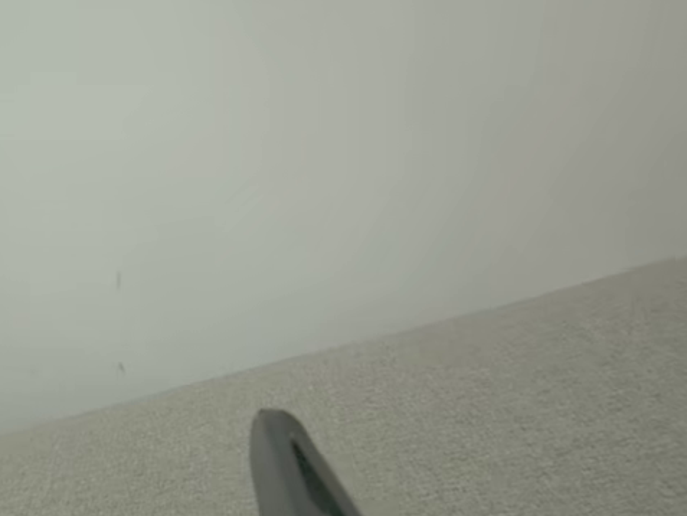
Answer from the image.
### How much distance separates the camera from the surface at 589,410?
about 33 cm

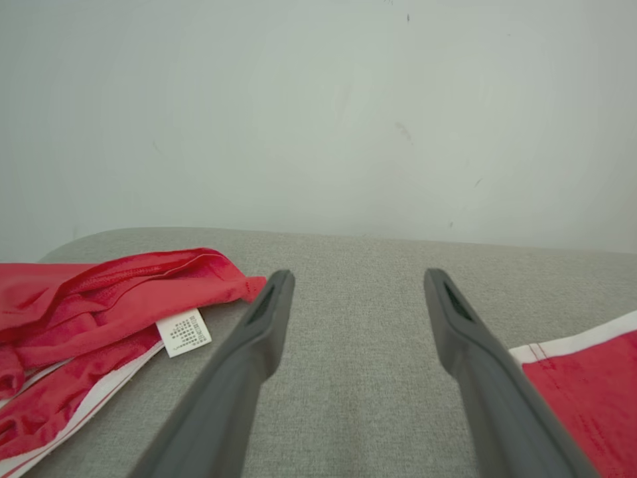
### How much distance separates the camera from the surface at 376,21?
about 49 cm

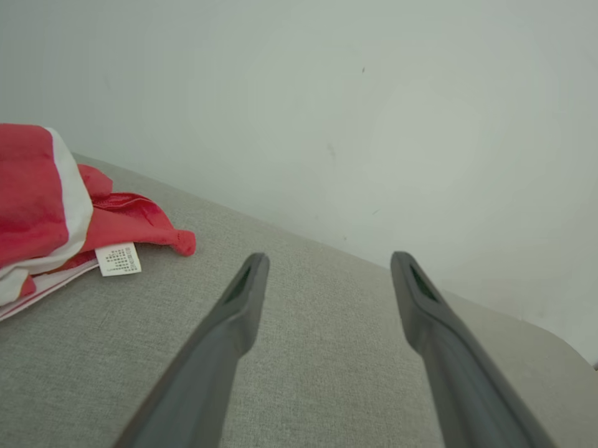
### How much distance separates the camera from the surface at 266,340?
about 24 cm

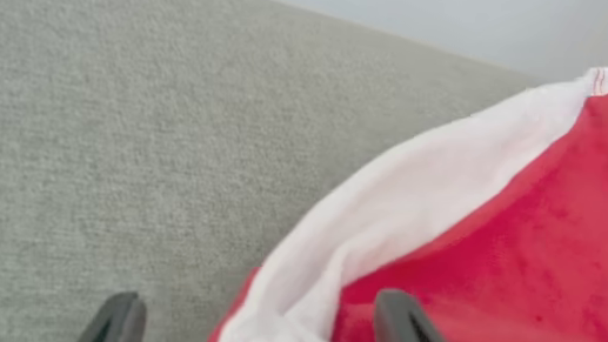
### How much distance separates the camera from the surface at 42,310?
about 11 cm

